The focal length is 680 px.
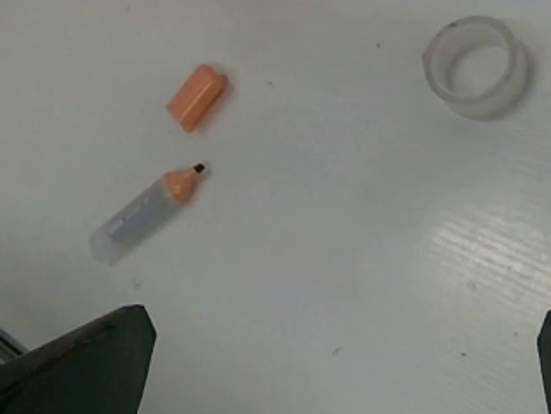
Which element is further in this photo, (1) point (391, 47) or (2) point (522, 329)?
(1) point (391, 47)

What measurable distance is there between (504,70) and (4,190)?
1.359 ft

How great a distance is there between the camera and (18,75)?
611 mm

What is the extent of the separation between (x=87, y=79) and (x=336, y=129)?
240mm

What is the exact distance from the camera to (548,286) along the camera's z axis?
30.9 centimetres

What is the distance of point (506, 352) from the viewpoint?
31.3cm

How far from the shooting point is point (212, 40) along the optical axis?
0.485m

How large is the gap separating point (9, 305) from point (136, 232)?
13.7cm

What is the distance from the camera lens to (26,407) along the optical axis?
10.2 cm

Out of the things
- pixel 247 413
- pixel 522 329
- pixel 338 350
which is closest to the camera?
pixel 522 329

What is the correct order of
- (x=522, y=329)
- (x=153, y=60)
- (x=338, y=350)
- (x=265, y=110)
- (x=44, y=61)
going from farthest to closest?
(x=44, y=61), (x=153, y=60), (x=265, y=110), (x=338, y=350), (x=522, y=329)

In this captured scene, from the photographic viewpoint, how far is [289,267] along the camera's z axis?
1.313 feet

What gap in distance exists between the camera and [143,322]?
0.502 feet

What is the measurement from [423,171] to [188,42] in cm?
21.7

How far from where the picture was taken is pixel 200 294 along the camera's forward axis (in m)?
0.434

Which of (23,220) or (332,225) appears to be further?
(23,220)

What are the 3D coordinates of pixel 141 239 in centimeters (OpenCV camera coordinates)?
(-8.9, 2.2, 47.6)

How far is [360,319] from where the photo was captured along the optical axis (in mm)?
364

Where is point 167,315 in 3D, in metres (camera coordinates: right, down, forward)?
(-0.068, 0.070, 0.446)

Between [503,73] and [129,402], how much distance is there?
0.265 meters

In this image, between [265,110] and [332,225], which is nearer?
[332,225]

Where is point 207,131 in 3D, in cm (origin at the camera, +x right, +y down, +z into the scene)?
(-4.4, -5.0, 46.5)

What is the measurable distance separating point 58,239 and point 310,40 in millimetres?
241
